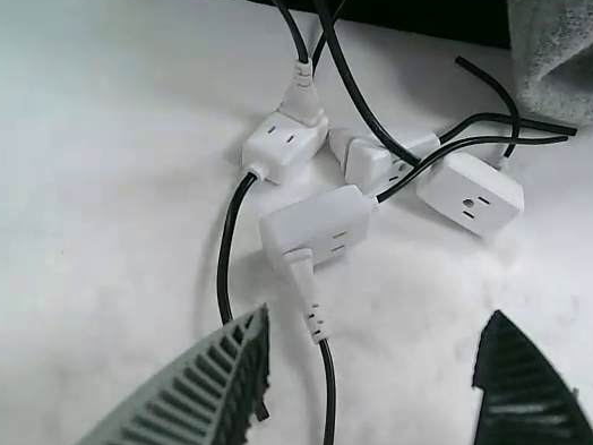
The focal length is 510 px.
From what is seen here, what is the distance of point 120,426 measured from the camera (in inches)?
3.39

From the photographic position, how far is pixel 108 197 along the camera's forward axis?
0.259 meters

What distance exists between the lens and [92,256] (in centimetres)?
23.6

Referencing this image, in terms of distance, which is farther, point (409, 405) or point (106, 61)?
point (106, 61)

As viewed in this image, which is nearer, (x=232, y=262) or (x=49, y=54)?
(x=232, y=262)

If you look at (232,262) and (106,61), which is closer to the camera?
(232,262)

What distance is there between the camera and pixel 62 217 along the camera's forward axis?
9.74 inches

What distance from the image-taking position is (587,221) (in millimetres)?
297

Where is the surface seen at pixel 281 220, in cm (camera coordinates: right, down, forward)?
(-0.7, -0.1, 22.3)

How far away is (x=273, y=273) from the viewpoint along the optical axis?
0.242m

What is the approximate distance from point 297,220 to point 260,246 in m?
0.036

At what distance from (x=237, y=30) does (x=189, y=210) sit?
0.579 feet

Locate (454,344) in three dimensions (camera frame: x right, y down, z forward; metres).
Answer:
(0.071, 0.055, 0.231)

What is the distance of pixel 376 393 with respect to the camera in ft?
0.694

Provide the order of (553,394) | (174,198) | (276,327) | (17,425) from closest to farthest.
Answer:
(553,394) → (17,425) → (276,327) → (174,198)

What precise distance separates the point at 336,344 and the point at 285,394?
0.032 m

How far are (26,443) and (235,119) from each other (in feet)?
0.655

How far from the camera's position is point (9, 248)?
0.233m

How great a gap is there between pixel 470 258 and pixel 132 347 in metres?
0.170

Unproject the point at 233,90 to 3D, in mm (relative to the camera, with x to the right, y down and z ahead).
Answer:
(-40, -85, 329)

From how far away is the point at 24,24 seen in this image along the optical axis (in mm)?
345

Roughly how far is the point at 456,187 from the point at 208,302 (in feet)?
0.434

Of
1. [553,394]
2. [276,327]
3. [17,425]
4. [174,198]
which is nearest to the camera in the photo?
[553,394]
